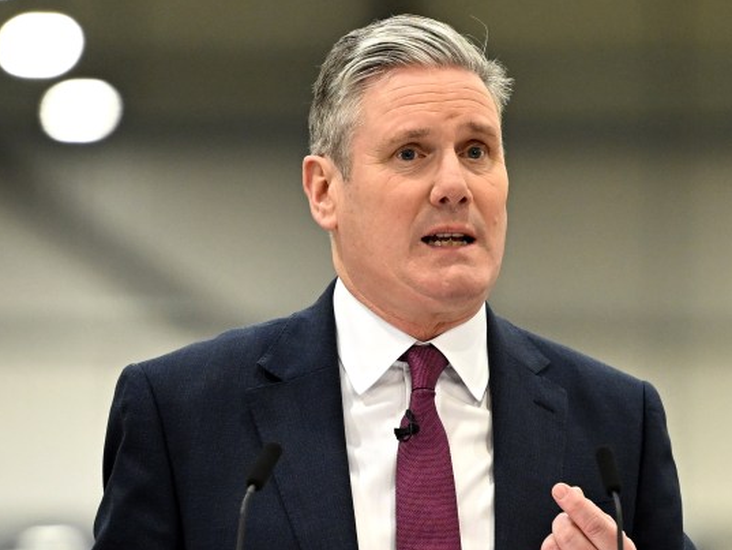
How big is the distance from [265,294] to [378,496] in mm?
12650

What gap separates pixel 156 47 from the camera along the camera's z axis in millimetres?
18107

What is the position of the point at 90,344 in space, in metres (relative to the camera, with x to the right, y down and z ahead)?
(-1.27, 0.32, 17.70)

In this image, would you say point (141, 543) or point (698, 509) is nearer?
point (141, 543)

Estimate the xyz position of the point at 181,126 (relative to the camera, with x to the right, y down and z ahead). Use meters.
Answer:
(-0.86, -0.70, 18.06)

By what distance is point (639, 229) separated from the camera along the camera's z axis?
1814 cm

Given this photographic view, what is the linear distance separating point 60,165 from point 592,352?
8.63 ft

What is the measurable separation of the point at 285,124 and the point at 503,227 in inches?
496

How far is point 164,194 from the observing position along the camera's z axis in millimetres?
17965

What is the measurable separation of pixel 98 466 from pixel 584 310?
243cm

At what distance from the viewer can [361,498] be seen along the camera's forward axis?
513cm

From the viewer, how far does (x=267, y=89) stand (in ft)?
59.2

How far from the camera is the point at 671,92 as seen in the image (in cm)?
1813

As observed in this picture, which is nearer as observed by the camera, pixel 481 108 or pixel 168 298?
pixel 481 108

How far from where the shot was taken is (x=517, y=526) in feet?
16.7

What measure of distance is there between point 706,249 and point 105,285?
9.31 ft

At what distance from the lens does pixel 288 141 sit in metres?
17.9

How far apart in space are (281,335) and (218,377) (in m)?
0.18

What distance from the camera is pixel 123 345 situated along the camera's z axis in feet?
57.8

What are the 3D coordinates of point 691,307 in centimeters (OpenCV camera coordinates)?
(153, 15, 1803)

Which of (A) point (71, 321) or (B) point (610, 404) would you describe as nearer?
(B) point (610, 404)
